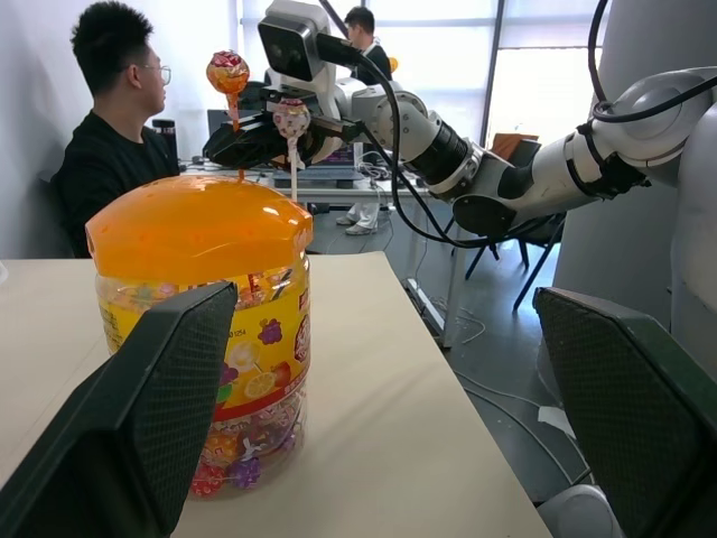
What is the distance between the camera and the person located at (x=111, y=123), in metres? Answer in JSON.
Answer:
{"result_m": 1.037}
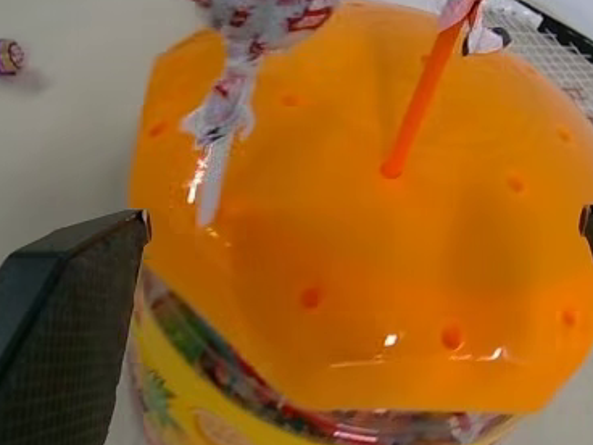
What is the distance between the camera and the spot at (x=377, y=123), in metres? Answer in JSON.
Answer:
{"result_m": 0.150}
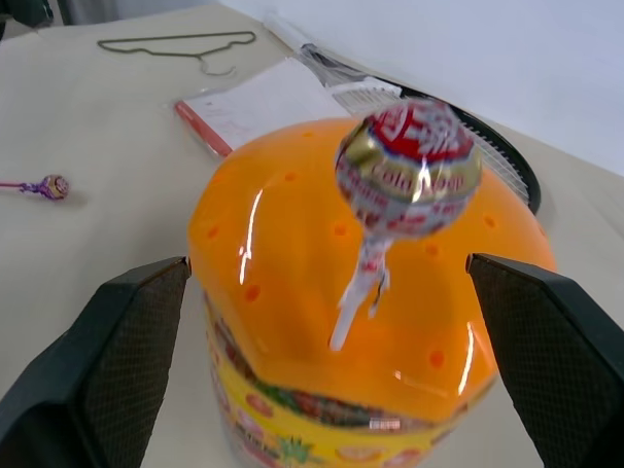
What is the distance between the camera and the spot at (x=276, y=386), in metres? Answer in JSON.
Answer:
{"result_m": 0.133}
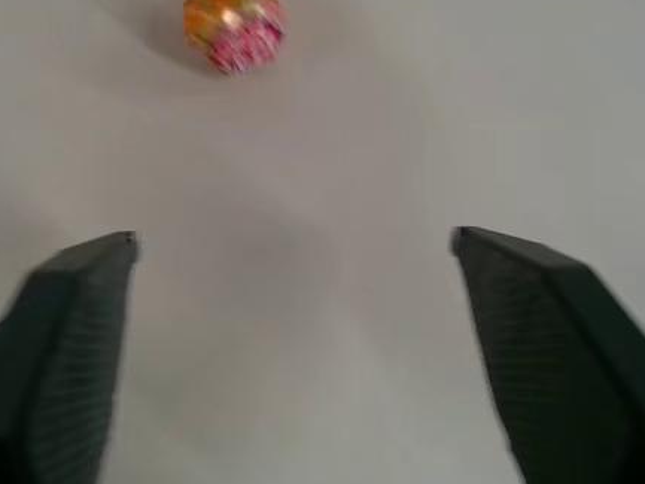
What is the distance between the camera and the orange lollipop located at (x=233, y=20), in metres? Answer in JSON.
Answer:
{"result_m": 0.151}
